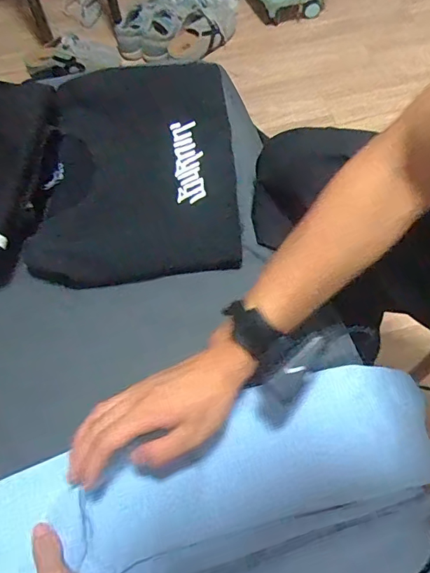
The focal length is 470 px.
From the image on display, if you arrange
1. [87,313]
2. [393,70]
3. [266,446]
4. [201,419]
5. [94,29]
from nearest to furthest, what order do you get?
[201,419] < [266,446] < [87,313] < [393,70] < [94,29]

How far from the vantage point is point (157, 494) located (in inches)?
18.91

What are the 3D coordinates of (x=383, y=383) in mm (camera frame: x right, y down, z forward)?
(195, 110, 549)

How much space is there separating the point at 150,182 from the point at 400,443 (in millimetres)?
440

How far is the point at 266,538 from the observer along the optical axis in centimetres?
46.4

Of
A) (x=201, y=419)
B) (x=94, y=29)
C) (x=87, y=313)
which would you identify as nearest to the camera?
(x=201, y=419)

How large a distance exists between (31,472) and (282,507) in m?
0.251

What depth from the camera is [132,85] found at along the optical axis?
0.670 metres

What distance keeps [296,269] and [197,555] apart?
0.924ft

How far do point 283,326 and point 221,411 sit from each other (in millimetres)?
97

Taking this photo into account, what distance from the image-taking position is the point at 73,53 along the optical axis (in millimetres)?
1336

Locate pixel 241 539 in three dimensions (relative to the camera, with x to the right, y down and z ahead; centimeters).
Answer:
(2.5, 23.8, 46.5)

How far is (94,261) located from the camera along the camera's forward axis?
592 mm

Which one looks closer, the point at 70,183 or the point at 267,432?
the point at 267,432

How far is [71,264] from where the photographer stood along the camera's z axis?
592mm

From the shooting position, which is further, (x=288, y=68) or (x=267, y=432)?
(x=288, y=68)

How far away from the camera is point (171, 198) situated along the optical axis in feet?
2.025

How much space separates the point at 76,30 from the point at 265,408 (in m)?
1.486

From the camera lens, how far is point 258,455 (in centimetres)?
49.8

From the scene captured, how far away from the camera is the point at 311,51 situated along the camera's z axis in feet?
4.370

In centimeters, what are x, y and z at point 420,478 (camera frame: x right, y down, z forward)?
(21.7, 20.2, 50.8)

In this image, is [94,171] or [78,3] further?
[78,3]

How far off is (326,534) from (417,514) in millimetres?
98
